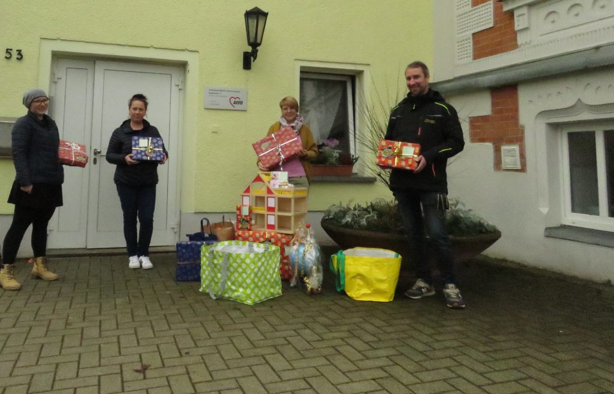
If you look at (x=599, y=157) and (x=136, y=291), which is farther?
(x=599, y=157)

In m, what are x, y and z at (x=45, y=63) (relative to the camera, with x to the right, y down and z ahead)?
(-2.97, -1.51, 5.54)

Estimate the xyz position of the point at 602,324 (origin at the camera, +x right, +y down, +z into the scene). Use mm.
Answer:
(2238, 963, 3701)

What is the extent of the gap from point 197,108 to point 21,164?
228 cm

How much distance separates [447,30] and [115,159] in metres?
4.72

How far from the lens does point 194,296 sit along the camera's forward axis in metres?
4.18

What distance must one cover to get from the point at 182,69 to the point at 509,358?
4.96 meters

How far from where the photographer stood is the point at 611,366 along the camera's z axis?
2.89 m

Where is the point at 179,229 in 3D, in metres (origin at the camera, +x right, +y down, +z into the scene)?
(-1.59, 0.41, 6.11)

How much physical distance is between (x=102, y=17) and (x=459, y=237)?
4686 mm

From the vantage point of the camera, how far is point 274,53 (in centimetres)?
637

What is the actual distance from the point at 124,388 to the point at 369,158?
4982mm

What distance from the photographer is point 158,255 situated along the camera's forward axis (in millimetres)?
5859

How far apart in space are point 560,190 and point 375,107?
2605 mm

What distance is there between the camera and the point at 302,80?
685 cm

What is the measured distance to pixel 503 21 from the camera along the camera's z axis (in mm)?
5891

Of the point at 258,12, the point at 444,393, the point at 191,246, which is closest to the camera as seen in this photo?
the point at 444,393

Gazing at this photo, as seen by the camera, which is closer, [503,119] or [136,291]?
[136,291]

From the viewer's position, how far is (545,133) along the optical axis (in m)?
5.45

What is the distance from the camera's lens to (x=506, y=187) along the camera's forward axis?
5.94 meters

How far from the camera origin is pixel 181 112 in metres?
6.13

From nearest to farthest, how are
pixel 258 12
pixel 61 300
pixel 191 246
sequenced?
pixel 61 300 < pixel 191 246 < pixel 258 12

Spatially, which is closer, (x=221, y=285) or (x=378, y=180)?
(x=221, y=285)
